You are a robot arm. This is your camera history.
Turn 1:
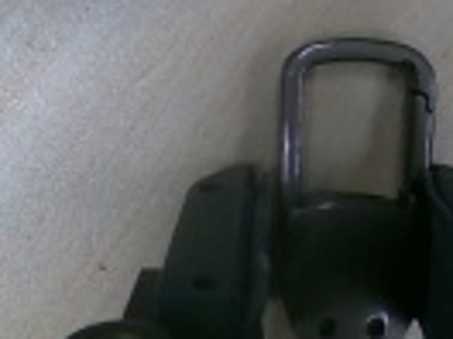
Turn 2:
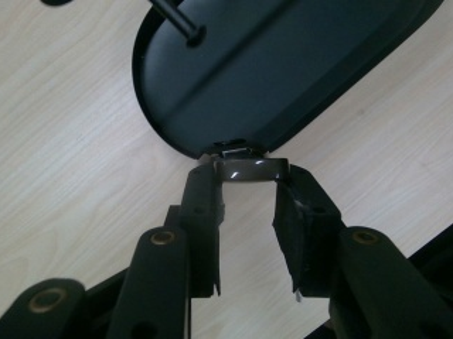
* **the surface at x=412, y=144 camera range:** 11.7 inches
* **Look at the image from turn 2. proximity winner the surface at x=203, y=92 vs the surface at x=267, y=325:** the surface at x=203, y=92
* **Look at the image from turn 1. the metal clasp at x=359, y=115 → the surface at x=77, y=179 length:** 1.6 inches
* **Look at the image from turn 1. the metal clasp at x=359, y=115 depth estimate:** 4.2 inches
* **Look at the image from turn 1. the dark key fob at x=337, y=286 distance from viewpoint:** 3.5 inches
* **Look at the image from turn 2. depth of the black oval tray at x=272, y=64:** 10.8 inches
